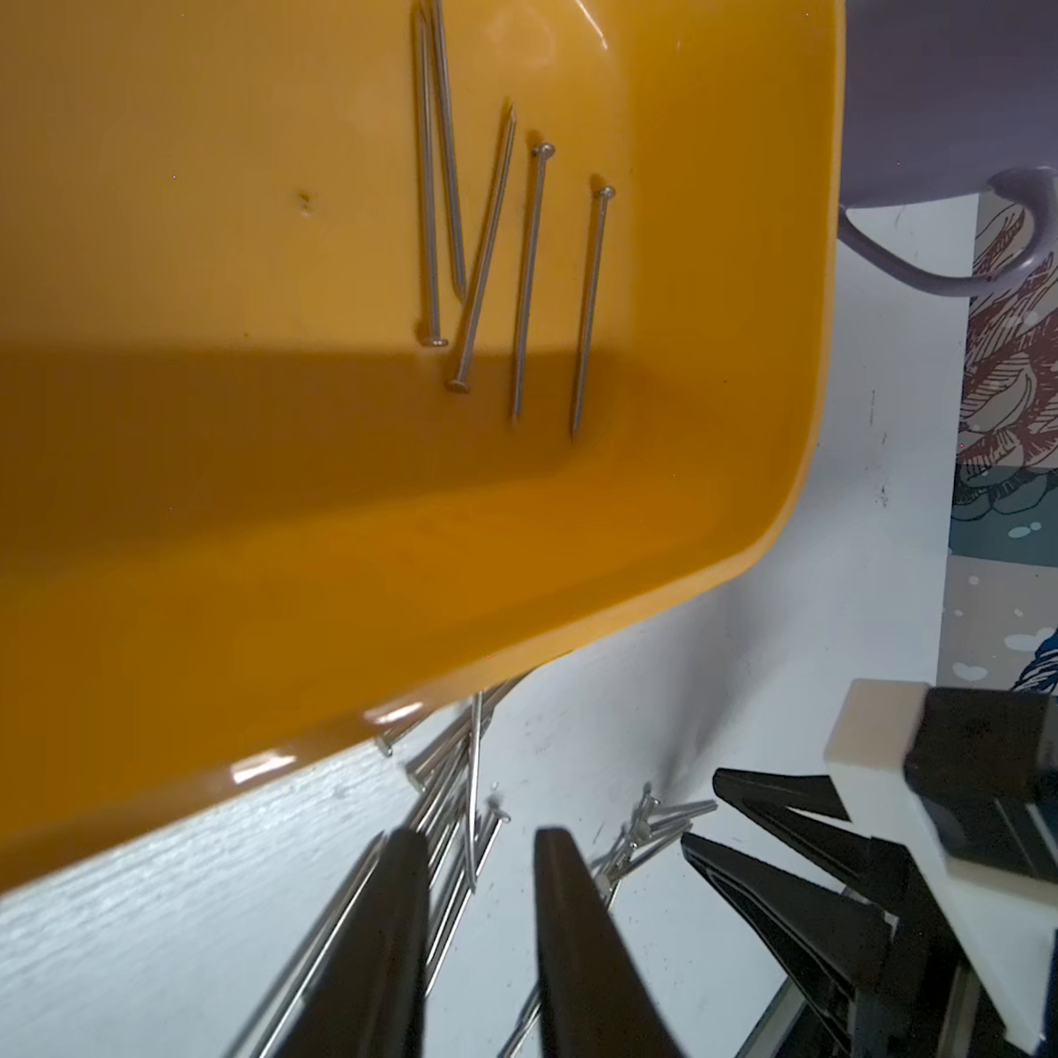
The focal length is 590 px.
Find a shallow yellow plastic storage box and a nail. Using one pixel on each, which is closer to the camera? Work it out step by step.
Shallow yellow plastic storage box: pixel (89, 512), depth ~ 11.0 cm
Nail: pixel (495, 207), depth ~ 16.1 cm
Depths: 11.0 < 16.1
Closer to the camera: shallow yellow plastic storage box
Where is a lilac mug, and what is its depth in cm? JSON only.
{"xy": [983, 85], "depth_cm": 19.2}
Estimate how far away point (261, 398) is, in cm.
12.8
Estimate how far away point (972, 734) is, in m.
0.15
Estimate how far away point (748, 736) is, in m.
0.31
